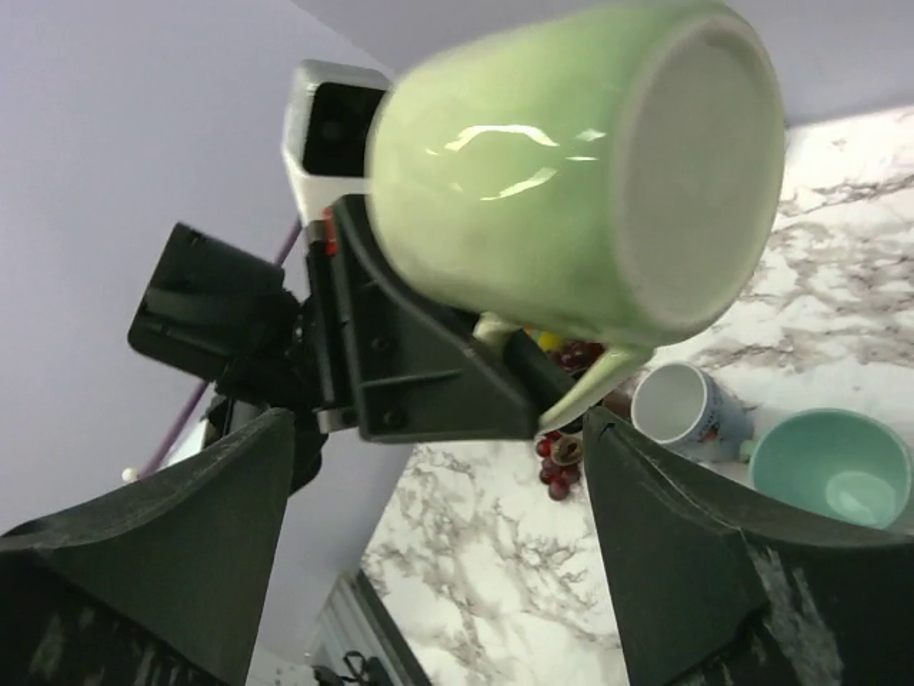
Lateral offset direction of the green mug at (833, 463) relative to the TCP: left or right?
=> The answer is right.
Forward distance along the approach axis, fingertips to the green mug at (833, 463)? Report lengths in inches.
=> 4.2 inches or so.
